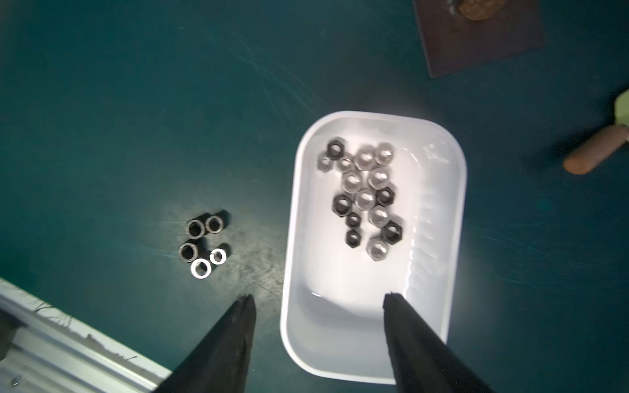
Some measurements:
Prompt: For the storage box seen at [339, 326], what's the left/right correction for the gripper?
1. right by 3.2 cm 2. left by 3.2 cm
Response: 1

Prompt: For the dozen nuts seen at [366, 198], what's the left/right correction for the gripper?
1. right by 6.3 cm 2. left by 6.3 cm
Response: 1

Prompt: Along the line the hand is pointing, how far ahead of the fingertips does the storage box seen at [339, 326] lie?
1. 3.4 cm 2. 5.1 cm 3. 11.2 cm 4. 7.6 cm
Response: 3

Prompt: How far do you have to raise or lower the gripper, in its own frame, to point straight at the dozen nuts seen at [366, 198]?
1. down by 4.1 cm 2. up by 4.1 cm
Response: 1

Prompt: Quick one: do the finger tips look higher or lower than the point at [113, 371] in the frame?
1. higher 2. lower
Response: 1

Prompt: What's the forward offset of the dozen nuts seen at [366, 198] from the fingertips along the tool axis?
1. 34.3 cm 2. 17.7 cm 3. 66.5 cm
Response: 2

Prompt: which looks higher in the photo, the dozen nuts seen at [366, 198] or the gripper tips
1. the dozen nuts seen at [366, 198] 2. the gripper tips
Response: 1

